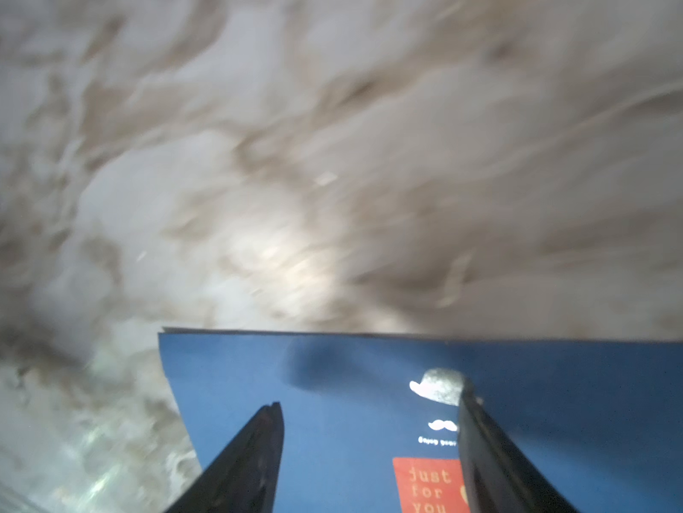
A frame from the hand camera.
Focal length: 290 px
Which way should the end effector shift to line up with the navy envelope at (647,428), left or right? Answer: right
